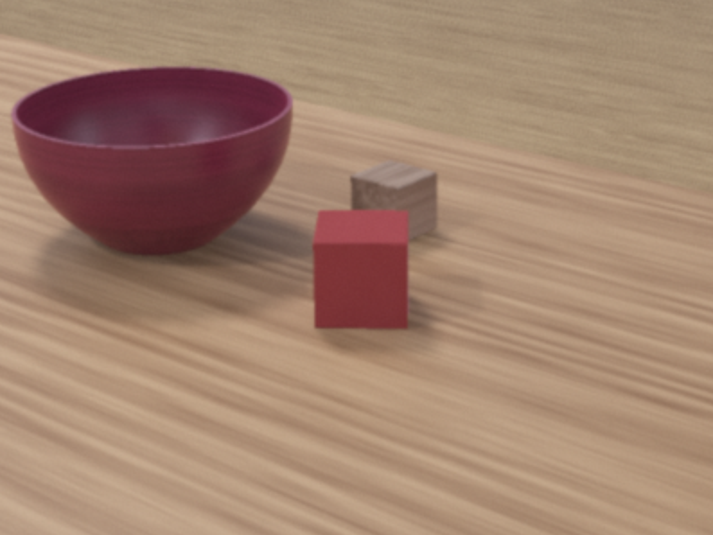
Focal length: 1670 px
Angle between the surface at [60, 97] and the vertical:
4 deg
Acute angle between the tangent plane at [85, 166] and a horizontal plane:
84 deg
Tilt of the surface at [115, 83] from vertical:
3 deg
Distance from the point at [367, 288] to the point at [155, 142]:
0.195 metres
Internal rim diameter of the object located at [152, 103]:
0.127 metres
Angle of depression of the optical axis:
22 deg
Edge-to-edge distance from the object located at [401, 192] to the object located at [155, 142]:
0.033 metres
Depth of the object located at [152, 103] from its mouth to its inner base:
0.060 metres
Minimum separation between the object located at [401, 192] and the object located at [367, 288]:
0.055 metres
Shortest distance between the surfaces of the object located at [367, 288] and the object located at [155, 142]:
0.043 metres
